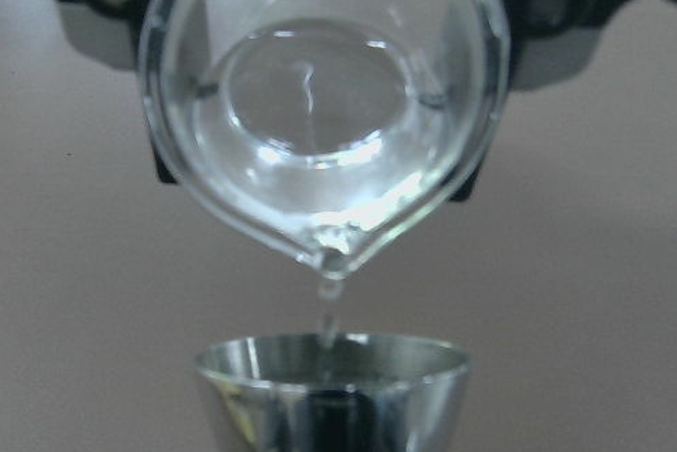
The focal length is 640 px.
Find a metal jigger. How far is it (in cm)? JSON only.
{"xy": [334, 432], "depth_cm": 9.3}
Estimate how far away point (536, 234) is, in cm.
42.8
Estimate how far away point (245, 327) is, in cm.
36.6
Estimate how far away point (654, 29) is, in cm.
69.5
